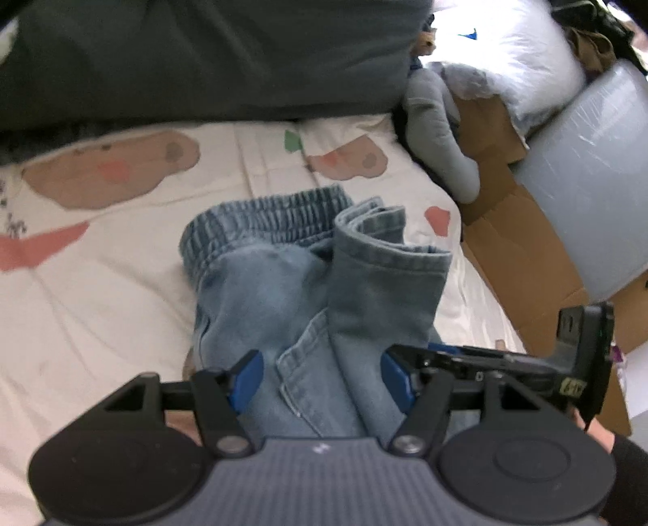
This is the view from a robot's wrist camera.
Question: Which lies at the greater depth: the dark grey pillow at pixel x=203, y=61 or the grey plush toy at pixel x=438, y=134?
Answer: grey plush toy

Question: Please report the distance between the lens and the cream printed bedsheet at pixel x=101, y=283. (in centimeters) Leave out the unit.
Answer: 18.6

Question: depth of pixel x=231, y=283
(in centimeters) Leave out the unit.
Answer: 18.1

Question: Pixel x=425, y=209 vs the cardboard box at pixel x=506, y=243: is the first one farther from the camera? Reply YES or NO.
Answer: NO

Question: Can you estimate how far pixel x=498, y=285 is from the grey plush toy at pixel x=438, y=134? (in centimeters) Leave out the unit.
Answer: 42.0

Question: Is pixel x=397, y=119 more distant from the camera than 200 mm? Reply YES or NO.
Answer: YES

